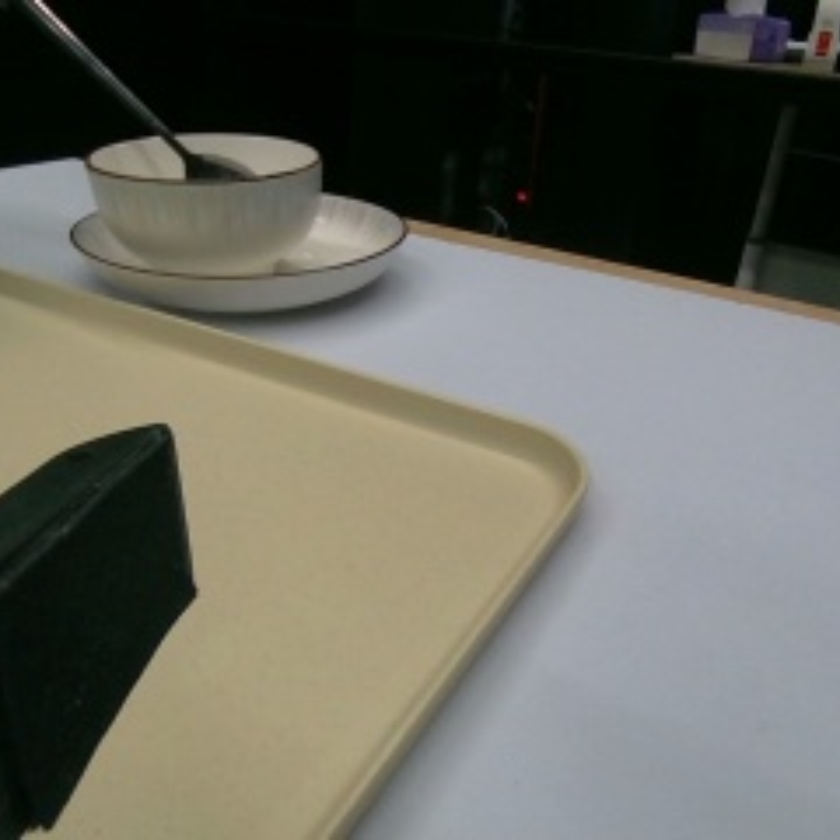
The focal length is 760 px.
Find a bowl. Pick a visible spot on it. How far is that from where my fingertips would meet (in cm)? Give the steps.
Where the fingertips would meet: at (548, 464), depth ≈ 11.2 cm
Bowl: at (197, 225), depth ≈ 35.4 cm
Ahead = object depth - fingertip depth = 35.4 - 11.2 = 24.2 cm
Right of the fingertips ≈ -14.4 cm
Down from the fingertips ≈ -9.7 cm
Total distance = √(ahead² + right² + down²) = √(24.2² + (-14.4)² + (-9.7)²) = 29.8 cm
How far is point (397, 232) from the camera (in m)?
0.433
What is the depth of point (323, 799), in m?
0.158
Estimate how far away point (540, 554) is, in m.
0.215
